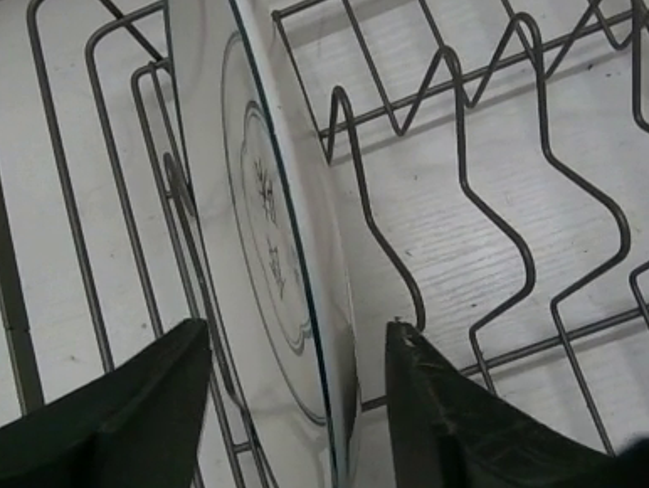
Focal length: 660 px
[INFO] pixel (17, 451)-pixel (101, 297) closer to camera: pixel (17, 451)
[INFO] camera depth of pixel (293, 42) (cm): 31.3
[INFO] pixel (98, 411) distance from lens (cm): 8.9
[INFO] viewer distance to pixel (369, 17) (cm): 30.8
